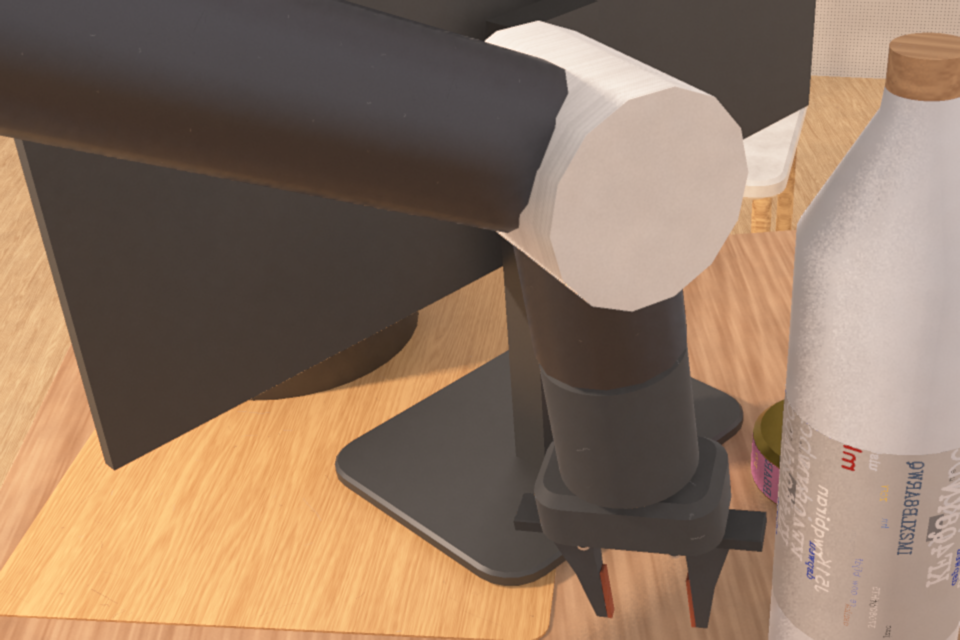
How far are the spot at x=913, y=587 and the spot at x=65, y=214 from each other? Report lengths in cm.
The distance is about 39.0 cm.
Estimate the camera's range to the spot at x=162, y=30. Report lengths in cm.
28.3 cm.
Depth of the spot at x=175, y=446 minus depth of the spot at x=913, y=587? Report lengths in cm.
About 26.5 cm further away.
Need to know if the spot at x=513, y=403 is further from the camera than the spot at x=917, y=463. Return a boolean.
true
